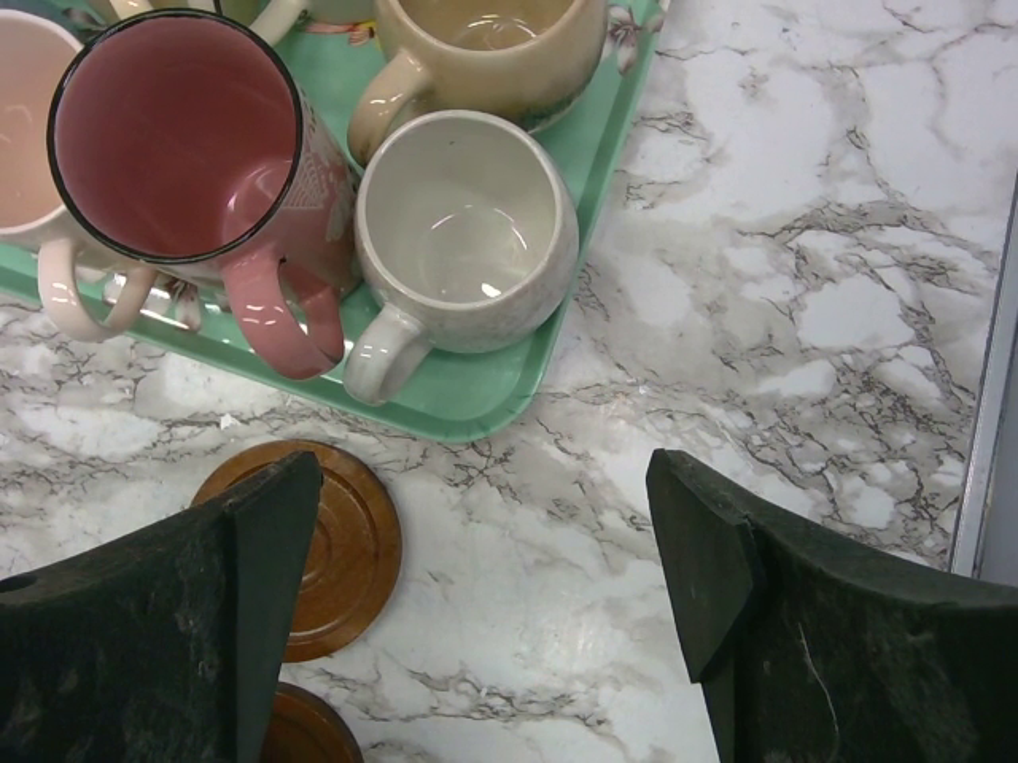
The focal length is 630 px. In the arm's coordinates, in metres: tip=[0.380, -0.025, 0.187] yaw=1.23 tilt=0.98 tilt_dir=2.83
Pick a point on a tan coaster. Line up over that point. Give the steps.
Tan coaster: pixel (352, 571)
Where the gripper would land: (504, 453)
Error right in the image ≈ -0.076 m
Error up in the image ≈ -0.059 m
Image right, in the arm's axes = (cos(yaw), sin(yaw)) = (cos(1.23), sin(1.23)) = (0.334, 0.942)
Image up, in the arm's axes = (-sin(yaw), cos(yaw)) = (-0.942, 0.334)
Move = error right × image right + error up × image up = -0.076 × (0.334, 0.942) + (-0.059) × (-0.942, 0.334) = (0.030, -0.091) m
Goal = tip + move = (0.380, -0.025) + (0.030, -0.091) = (0.410, -0.116) m
Length of the move = √(0.030² + (-0.091)²) = 0.096 m
Lined up before moving (within 0.02 m)? 0.096 ≥ 0.02, so no
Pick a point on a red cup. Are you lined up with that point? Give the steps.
Red cup: pixel (196, 162)
Where the gripper would land: (504, 453)
Error right in the image ≈ -0.131 m
Error up in the image ≈ 0.125 m
Image right, in the arm's axes = (cos(yaw), sin(yaw)) = (cos(1.23), sin(1.23)) = (0.334, 0.942)
Image up, in the arm's axes = (-sin(yaw), cos(yaw)) = (-0.942, 0.334)
Move = error right × image right + error up × image up = -0.131 × (0.334, 0.942) + 0.125 × (-0.942, 0.334) = (-0.162, -0.082) m
Goal = tip + move = (0.380, -0.025) + (-0.162, -0.082) = (0.218, -0.107) m
Length of the move = √((-0.162)² + (-0.082)²) = 0.182 m
Lined up (within 0.02 m)? 0.182 ≥ 0.02, so no
